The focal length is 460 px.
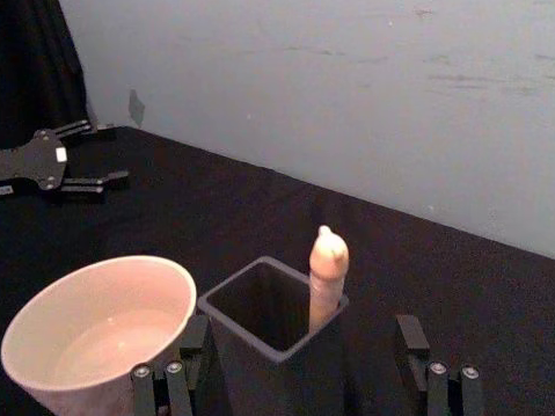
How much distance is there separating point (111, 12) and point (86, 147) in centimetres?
24.9

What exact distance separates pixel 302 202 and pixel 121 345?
27.5 cm

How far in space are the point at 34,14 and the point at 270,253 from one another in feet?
2.54

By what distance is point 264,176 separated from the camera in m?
0.64

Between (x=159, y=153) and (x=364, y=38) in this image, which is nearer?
(x=364, y=38)

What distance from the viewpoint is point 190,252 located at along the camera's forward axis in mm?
501

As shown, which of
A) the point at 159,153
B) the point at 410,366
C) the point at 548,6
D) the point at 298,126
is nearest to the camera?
the point at 410,366

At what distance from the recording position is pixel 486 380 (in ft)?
1.07

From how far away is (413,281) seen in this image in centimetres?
41.8

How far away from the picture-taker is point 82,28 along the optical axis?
0.90 meters

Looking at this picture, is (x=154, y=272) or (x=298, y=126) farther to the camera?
(x=298, y=126)

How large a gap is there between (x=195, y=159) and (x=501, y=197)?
459mm

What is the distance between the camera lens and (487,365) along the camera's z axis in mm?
336

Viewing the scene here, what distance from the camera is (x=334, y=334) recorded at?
8.84 inches

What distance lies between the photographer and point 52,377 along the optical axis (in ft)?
1.08

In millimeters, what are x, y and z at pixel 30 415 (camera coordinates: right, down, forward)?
(-181, 152, 341)

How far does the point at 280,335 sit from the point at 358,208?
11.08 inches

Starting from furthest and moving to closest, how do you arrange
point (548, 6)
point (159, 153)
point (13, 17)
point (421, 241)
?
point (13, 17) → point (159, 153) → point (421, 241) → point (548, 6)

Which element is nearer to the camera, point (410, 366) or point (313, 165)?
point (410, 366)

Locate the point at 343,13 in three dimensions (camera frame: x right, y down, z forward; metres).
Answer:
(0.070, -0.207, 0.474)

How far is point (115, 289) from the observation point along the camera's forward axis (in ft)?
1.24

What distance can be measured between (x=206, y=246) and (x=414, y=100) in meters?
0.27

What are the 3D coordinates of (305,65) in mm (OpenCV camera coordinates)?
(34, -172, 543)
